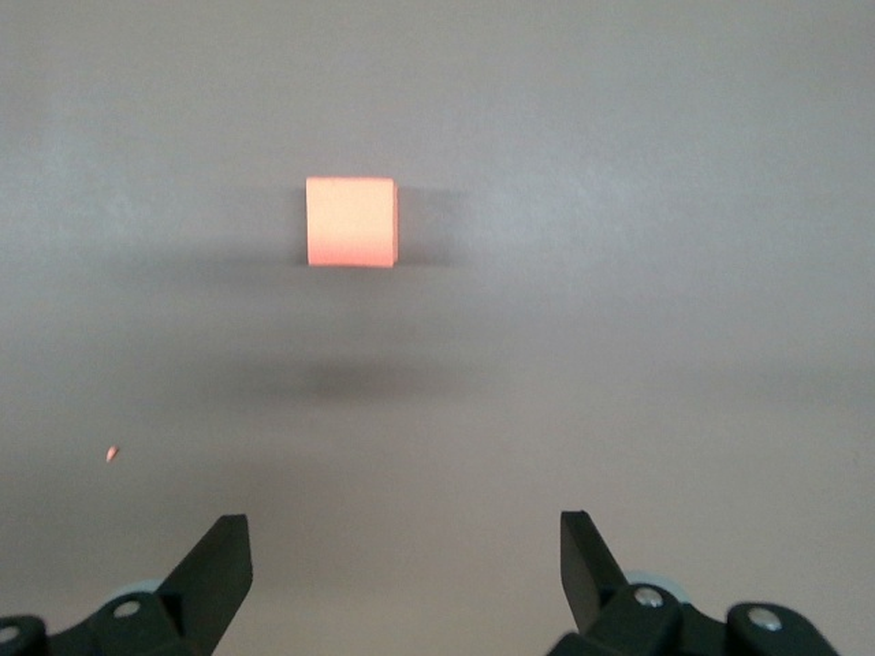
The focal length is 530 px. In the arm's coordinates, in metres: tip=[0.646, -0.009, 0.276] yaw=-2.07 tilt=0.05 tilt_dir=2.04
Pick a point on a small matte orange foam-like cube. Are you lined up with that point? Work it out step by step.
Small matte orange foam-like cube: pixel (350, 211)
Going straight down, the gripper lands at: (434, 349)
Offset right in the picture ≈ -0.054 m
Offset up in the picture ≈ 0.110 m
Picture right, in the arm's axes = (cos(yaw), sin(yaw)) = (cos(-2.07), sin(-2.07)) = (-0.479, -0.878)
Picture up, in the arm's axes = (-sin(yaw), cos(yaw)) = (0.878, -0.479)
Move = offset right × picture right + offset up × picture up = -0.054 × (-0.479, -0.878) + 0.110 × (0.878, -0.479) = (0.122, -0.005) m
Target = tip + move = (0.646, -0.009) + (0.122, -0.005) = (0.768, -0.014) m
Distance to move = √(0.122² + (-0.005)²) = 0.122 m
Lined up (within 0.02 m)? 0.122 ≥ 0.02, so no
